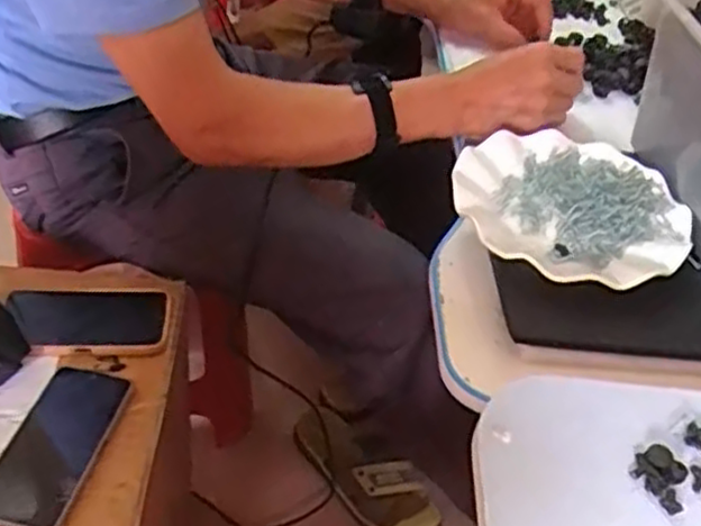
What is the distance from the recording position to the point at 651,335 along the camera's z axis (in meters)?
0.55

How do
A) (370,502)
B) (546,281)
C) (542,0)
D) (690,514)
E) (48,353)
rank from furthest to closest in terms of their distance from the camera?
(370,502)
(542,0)
(48,353)
(546,281)
(690,514)

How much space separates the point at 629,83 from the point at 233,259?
1.525 ft

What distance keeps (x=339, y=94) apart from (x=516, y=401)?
0.35 meters

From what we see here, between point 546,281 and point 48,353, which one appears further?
point 48,353

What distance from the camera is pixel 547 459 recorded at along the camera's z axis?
1.307 feet

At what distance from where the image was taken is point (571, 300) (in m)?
0.56

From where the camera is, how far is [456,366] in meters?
0.53

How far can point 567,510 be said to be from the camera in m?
0.38

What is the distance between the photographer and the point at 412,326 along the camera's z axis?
0.81 metres

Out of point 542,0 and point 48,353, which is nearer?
point 48,353

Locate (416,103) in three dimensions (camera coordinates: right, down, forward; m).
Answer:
(0.060, -0.146, 0.711)

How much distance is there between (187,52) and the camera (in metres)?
0.61

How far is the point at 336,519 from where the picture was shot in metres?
1.09

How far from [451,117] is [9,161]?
0.46 m

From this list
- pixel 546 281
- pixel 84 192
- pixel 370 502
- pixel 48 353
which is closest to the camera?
pixel 546 281

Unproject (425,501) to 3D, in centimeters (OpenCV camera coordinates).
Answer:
(11.0, 35.4, 114.4)

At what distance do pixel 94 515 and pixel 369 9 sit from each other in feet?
2.10

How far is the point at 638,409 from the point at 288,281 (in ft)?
1.62

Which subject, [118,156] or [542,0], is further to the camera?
[542,0]

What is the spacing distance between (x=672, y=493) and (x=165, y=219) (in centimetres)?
54.7

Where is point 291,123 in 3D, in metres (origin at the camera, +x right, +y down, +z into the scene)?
(-0.051, -0.120, 0.657)

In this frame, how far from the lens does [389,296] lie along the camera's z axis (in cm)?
81.0
